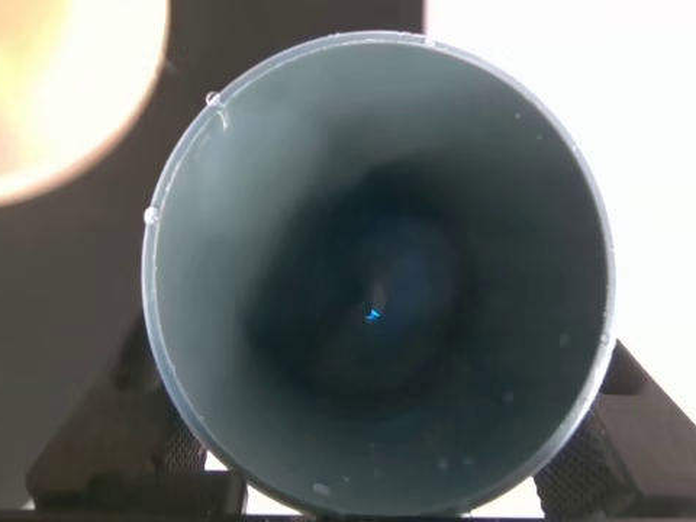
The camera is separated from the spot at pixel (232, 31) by 25.2 centimeters.
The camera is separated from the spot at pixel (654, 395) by 8.1 centimeters.
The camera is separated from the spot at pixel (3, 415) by 26.8 centimeters.
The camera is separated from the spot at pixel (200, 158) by 7.3 centimeters.
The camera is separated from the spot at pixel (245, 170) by 8.7 centimeters.
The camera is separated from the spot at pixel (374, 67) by 7.7 centimeters.
